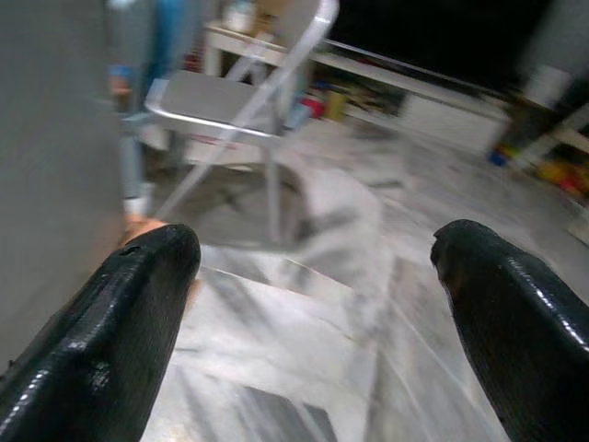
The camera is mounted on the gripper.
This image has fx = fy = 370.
Between the spot at column 517, row 261 and the spot at column 273, row 177, the greater distance from the camera belongs to the spot at column 273, row 177.
From the viewpoint of this photo, the spot at column 191, row 103 is 40.5 inches away.
The distance separating the spot at column 517, row 261 and the spot at column 273, row 177 is roughly 39.1 inches.
The vector from the spot at column 464, row 301 to the spot at column 500, row 386 has a length of 0.7 inches.
Of the spot at column 370, row 401 and the spot at column 500, row 386, the one farther from the camera is the spot at column 370, row 401.
The spot at column 326, row 259 appears at a camera distance of 47.5 inches.
